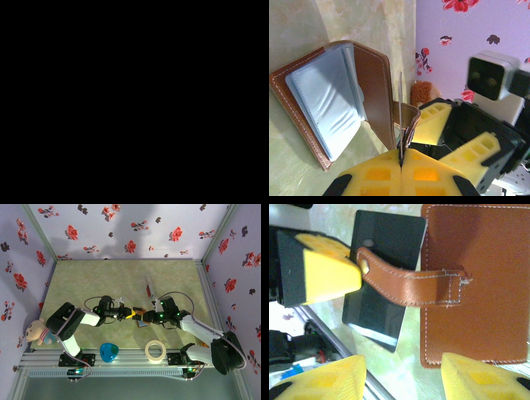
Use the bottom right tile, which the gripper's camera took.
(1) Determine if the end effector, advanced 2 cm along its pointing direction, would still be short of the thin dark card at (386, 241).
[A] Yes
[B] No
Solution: A
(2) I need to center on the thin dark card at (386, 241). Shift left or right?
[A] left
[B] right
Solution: A
